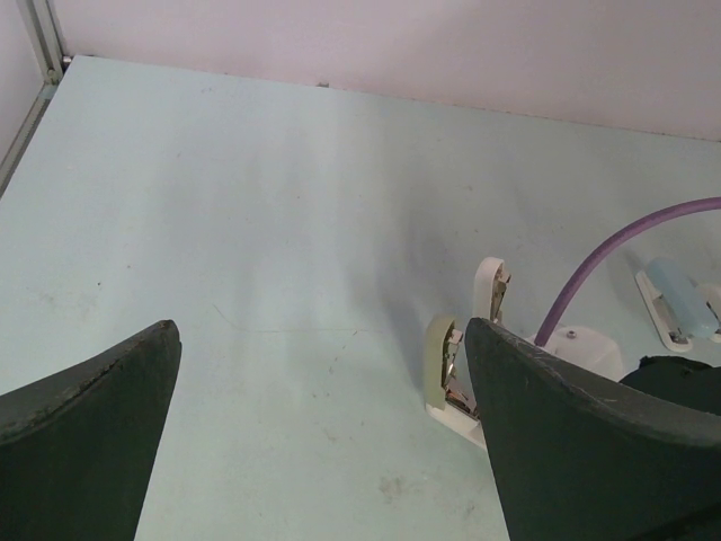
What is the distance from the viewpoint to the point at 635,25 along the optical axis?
2.201 ft

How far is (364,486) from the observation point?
1.285 ft

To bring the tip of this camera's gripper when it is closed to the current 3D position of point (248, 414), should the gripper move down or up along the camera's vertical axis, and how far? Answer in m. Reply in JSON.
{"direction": "down", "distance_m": 0.103}

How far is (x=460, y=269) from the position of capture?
0.548 metres

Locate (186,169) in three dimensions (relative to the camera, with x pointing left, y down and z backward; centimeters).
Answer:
(20.2, -11.7, -54.7)

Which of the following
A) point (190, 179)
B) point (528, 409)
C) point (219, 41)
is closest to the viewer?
point (528, 409)

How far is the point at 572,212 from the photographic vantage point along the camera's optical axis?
646mm

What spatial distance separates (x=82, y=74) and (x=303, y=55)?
0.291 metres

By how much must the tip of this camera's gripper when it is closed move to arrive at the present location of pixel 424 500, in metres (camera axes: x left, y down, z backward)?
(-0.063, 0.169, -0.247)

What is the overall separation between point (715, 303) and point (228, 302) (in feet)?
1.756

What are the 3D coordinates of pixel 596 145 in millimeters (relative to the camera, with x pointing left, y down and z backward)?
(-355, -188, -751)

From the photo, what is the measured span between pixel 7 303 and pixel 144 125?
268 mm

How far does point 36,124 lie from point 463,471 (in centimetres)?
62.2

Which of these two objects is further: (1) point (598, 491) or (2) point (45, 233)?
(2) point (45, 233)

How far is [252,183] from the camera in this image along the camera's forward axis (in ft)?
1.828

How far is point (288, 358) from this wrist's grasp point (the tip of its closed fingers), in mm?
303

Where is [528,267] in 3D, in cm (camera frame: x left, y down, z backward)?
(-19.3, -0.3, -57.2)

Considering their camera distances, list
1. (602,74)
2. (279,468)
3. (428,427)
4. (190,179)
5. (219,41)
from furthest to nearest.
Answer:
(602,74)
(219,41)
(190,179)
(428,427)
(279,468)

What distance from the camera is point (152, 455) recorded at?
122mm

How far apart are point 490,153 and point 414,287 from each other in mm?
273

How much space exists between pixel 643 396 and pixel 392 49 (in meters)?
0.660

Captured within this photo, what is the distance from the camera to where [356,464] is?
15.77 inches

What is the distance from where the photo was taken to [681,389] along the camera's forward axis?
21.6 centimetres

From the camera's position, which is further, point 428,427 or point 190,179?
point 190,179

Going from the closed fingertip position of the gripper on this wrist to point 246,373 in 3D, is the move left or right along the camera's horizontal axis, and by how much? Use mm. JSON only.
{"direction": "left", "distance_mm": 90}

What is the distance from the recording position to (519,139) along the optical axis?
71.7cm

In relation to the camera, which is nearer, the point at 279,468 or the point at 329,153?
the point at 279,468
